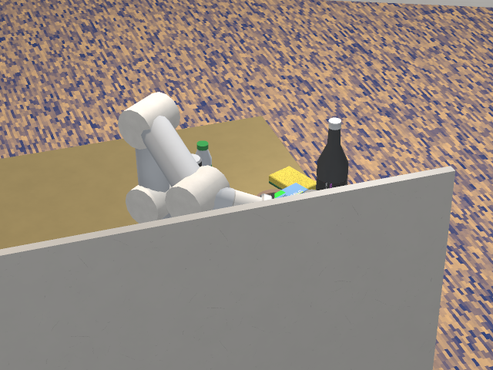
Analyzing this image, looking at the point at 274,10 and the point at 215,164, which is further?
the point at 274,10

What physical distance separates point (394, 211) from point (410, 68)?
10.002 ft

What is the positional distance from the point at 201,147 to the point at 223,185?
0.493m

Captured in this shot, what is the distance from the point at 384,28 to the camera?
5.765 meters

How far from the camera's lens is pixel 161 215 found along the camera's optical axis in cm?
286.7

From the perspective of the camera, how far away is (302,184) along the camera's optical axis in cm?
317.6

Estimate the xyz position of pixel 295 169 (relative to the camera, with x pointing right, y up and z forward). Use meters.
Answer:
(0.129, 0.040, 3.238)

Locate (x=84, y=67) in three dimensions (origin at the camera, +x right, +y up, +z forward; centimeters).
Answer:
(-71.3, 51.6, 539.9)

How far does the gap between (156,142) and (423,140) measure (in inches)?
92.31

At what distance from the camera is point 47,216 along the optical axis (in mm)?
3088

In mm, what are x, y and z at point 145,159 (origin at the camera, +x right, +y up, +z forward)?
(-232, 59, 2817)

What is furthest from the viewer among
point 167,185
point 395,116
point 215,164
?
point 395,116

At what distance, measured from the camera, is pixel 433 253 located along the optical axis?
2.547 metres

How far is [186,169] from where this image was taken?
263.8 centimetres

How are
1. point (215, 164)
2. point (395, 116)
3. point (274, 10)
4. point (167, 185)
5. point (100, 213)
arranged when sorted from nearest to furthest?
point (167, 185) < point (100, 213) < point (215, 164) < point (395, 116) < point (274, 10)

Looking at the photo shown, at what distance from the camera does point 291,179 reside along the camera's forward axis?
319.5cm

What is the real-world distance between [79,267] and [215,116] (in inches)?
110.61

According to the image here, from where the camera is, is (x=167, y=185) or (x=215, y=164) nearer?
(x=167, y=185)

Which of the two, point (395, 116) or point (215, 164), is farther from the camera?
point (395, 116)

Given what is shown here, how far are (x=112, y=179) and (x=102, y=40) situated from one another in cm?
250.3

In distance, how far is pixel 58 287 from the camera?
2.271 m

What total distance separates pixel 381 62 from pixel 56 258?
11.270 ft

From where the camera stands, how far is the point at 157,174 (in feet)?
9.307
